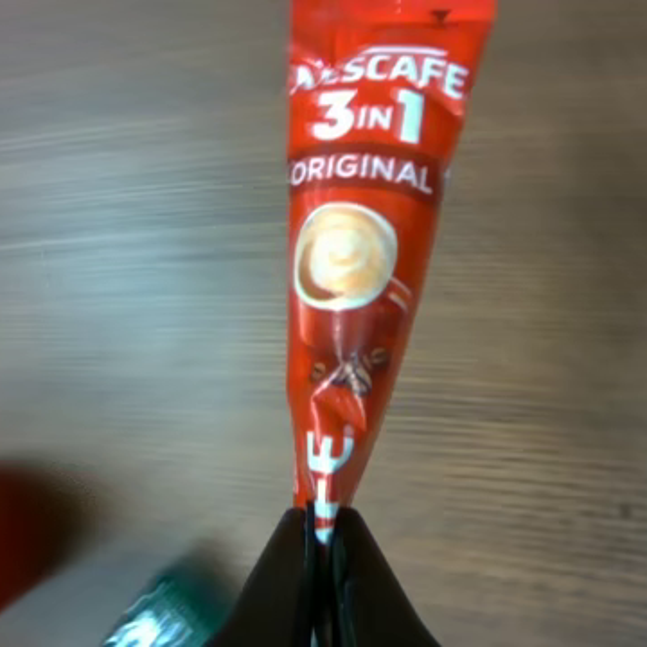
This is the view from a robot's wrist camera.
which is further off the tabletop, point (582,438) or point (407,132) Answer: Point (407,132)
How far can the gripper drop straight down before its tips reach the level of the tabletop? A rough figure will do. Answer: 8 centimeters
